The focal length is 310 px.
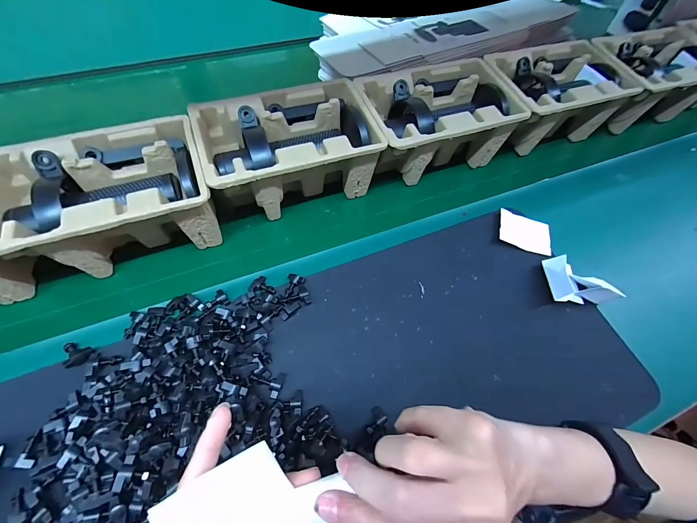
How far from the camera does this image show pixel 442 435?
0.171 metres

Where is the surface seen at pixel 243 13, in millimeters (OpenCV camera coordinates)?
(-320, -757, 943)

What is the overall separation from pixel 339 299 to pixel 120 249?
0.984 ft

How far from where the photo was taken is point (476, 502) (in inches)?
5.82

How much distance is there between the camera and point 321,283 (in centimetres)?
40.5

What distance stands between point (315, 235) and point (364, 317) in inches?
6.13

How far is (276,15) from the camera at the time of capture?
0.985m

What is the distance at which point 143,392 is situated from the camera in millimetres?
299

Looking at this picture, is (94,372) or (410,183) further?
(410,183)

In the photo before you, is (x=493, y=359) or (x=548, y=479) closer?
(x=548, y=479)

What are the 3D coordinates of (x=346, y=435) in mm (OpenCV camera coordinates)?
(-2, 183, 326)

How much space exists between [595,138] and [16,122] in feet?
3.787

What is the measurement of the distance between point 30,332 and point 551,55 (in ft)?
2.851

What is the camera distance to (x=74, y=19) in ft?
2.383

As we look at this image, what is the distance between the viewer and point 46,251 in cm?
32.3

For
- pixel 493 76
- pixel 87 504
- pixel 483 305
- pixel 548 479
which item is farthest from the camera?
pixel 493 76

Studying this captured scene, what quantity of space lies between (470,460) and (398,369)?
21.2cm

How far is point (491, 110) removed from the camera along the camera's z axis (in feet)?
1.428

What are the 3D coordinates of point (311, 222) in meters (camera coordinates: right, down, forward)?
(-0.055, -0.060, 0.469)

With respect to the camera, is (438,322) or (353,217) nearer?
(438,322)

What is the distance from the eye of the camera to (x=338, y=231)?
1.590 feet

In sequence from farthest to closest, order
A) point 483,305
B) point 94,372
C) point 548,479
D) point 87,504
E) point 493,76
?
point 493,76, point 483,305, point 94,372, point 87,504, point 548,479

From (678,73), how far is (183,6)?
1.144 metres
